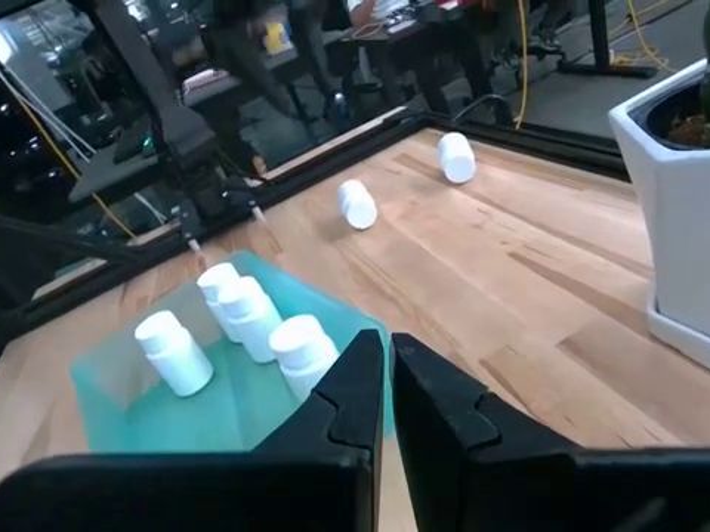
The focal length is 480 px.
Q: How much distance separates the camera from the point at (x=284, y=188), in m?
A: It's roughly 0.764 m from the lens.
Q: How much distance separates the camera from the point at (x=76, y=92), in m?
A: It's roughly 3.186 m from the lens.
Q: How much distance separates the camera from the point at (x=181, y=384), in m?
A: It's roughly 0.412 m from the lens.
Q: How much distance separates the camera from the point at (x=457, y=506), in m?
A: It's roughly 0.062 m from the lens.
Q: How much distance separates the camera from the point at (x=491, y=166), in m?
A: It's roughly 0.588 m from the lens.
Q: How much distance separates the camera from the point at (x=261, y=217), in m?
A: It's roughly 0.722 m from the lens.
